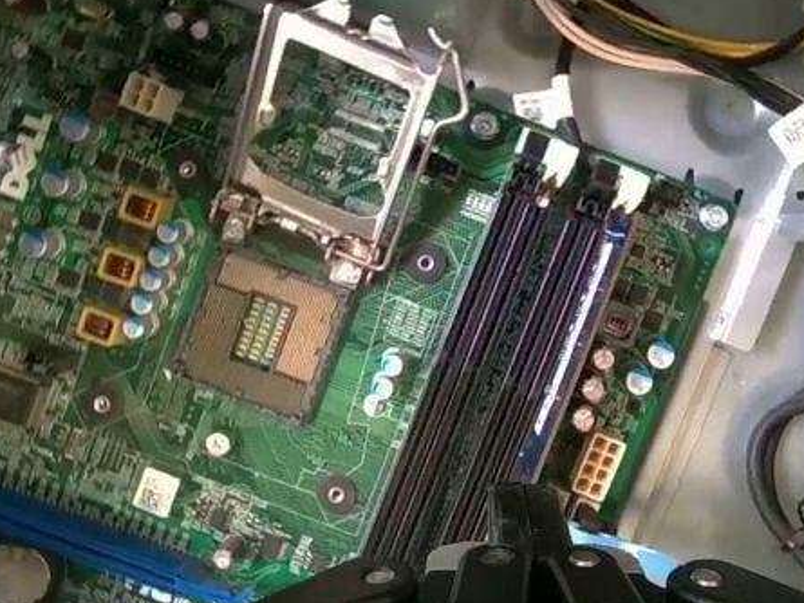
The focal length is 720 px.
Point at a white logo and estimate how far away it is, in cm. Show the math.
Location: (33, 129)
Opposite edges: (10, 197), (37, 118)
Size in the image = √((37 − 10)² + (197 − 118)²) = 83 px
True size ≈ 2.5 cm
Depth = focal length × true size ÷ size in the image = 720 × 2.5 ÷ 83 = 21.7 cm
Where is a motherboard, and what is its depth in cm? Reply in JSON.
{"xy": [250, 295], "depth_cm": 20.9}
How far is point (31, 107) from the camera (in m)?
0.208
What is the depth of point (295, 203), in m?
0.203
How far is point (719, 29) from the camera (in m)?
0.218
